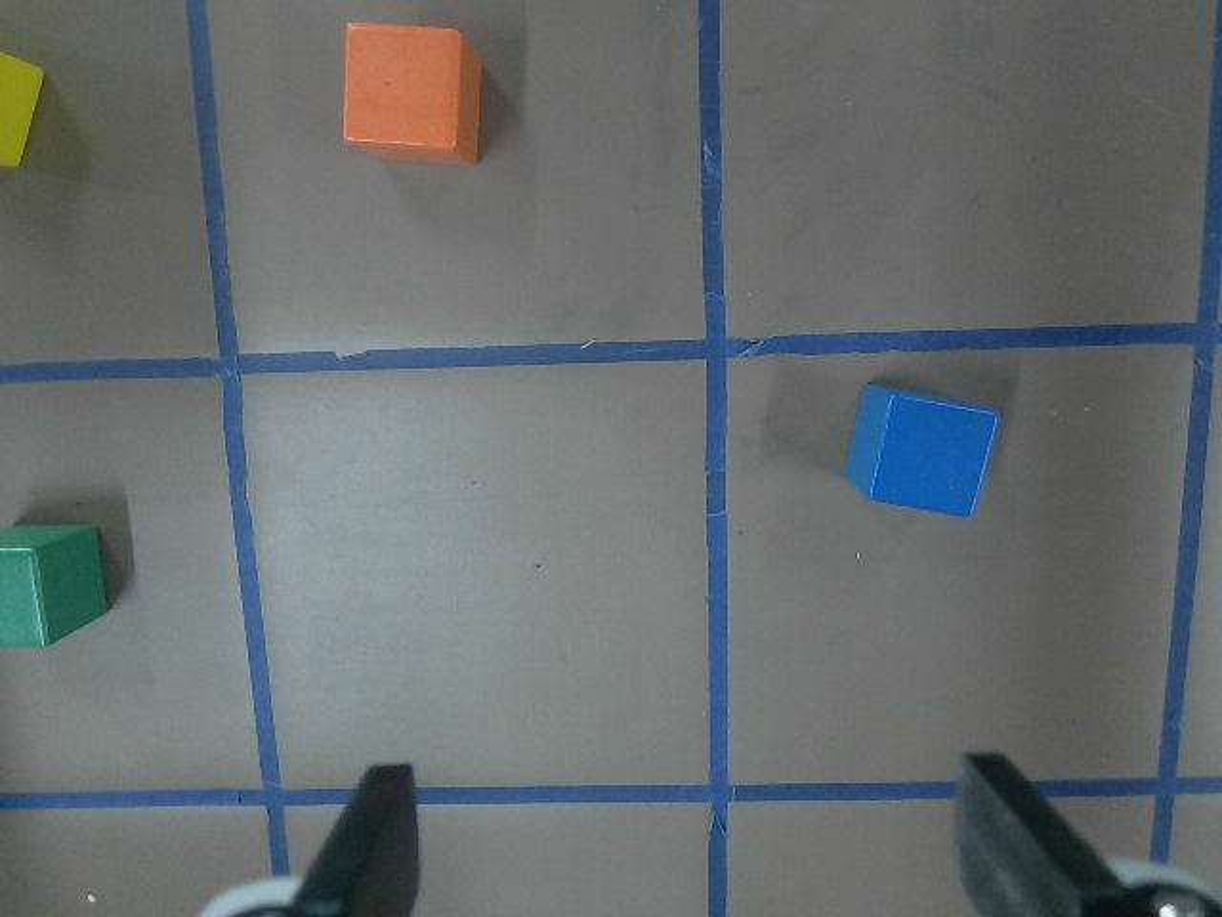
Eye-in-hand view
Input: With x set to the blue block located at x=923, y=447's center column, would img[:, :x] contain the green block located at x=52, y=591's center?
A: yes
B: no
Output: A
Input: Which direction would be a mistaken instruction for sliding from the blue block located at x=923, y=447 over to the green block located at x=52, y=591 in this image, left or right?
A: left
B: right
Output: B
